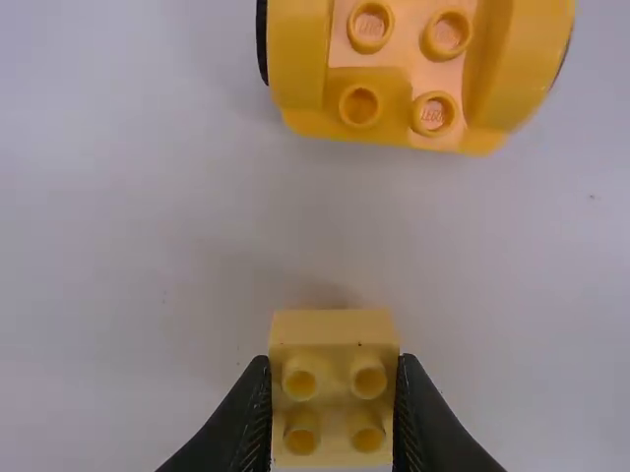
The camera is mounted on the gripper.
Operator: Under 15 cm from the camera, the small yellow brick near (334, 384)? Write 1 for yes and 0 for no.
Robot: 1
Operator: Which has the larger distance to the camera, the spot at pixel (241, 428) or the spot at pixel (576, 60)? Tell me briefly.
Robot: The spot at pixel (576, 60), by depth.
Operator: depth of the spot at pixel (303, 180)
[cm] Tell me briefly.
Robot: Around 11.2 cm.
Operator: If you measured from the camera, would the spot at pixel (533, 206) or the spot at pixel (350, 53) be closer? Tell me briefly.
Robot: the spot at pixel (350, 53)
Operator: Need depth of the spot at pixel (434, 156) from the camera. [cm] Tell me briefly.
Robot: Looks like 10.9 cm.
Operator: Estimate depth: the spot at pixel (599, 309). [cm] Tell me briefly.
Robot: I'd say 12.1 cm.
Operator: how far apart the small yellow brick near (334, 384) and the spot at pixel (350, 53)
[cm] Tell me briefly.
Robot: Somewhere around 7.5 cm.
